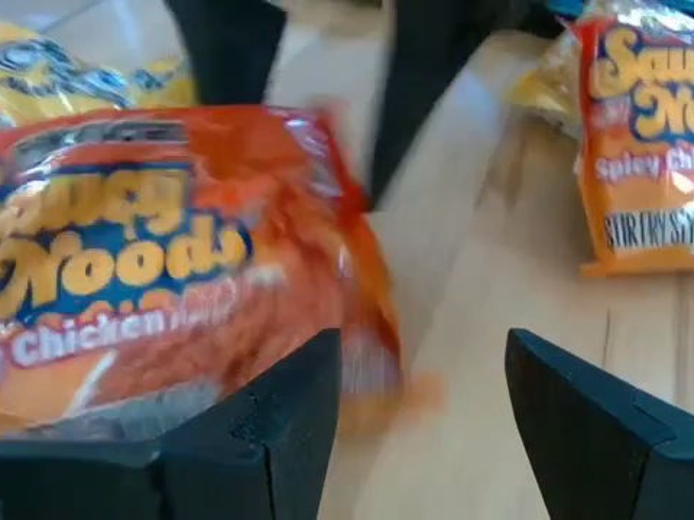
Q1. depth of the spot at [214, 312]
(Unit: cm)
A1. 13.0 cm from the camera.

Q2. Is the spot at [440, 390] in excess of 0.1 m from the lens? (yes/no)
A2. Yes.

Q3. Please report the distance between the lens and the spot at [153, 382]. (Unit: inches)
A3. It's about 4.9 in away.

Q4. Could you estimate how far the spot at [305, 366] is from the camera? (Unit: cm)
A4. 8.4 cm from the camera.

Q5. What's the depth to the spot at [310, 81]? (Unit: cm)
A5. Looks like 28.4 cm.

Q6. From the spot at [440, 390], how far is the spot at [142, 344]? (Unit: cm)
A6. 10.0 cm or so.

